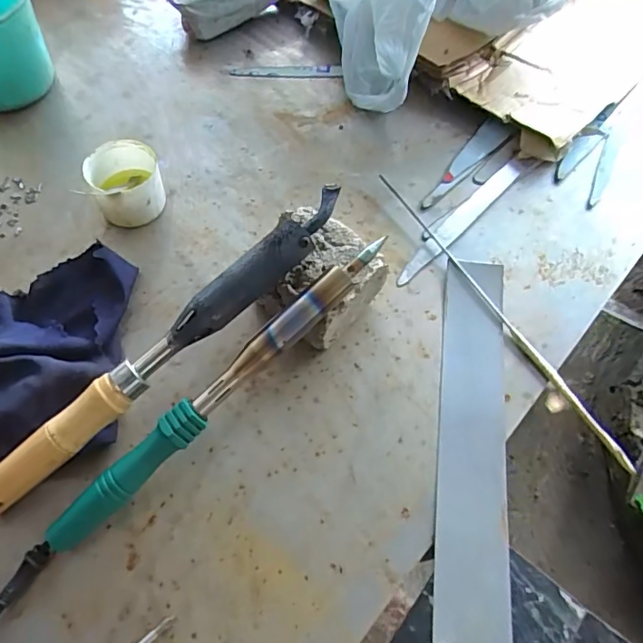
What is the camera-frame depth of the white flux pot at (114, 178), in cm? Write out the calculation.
Edges: (74, 193), (165, 193)
True span parallel to the image plane ≈ 8.6 cm
Apparent span = 165 - 74 = 91 px
Focal length ≈ 520 px
Depth = focal length × true span / apparent span = 520 × 8.6 / 91 = 49.1 cm
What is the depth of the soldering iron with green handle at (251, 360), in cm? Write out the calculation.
Edges: (47, 550), (382, 238)
True span parallel to the image plane ≈ 32.2 cm
Apparent span = √((382 - 47)² + (550 - 238)²) = 458 px
Depth = focal length × true span / apparent span = 520 × 32.2 / 458 = 36.6 cm
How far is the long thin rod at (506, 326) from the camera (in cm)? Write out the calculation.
Edges: (380, 175), (636, 475)
True span parallel to the image plane ≈ 35.1 cm
Apparent span = √((636 - 380)² + (475 - 175)²) = 394 px
Depth = focal length × true span / apparent span = 520 × 35.1 / 394 = 46.3 cm
